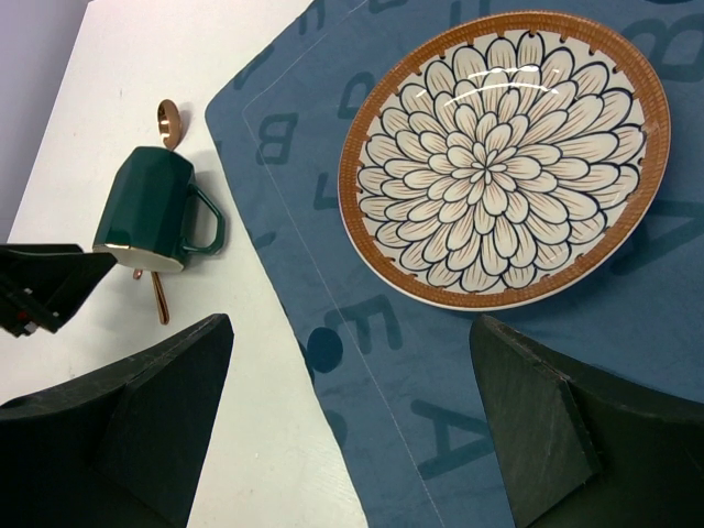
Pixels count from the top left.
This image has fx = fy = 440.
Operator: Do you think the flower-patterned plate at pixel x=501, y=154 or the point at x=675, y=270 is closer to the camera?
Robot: The point at x=675, y=270.
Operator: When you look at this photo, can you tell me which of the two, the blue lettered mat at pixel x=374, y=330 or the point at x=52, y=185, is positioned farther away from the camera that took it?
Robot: The point at x=52, y=185.
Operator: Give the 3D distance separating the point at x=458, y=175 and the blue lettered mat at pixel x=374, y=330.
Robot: ~12.7 cm.
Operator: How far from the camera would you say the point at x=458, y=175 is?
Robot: ~31.0 cm.
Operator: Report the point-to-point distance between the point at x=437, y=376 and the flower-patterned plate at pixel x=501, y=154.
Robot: ~15.7 cm.
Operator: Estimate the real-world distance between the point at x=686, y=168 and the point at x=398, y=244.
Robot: ~17.6 cm.
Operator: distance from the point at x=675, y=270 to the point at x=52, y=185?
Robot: ~74.5 cm.
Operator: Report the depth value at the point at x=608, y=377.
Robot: ~8.9 cm.
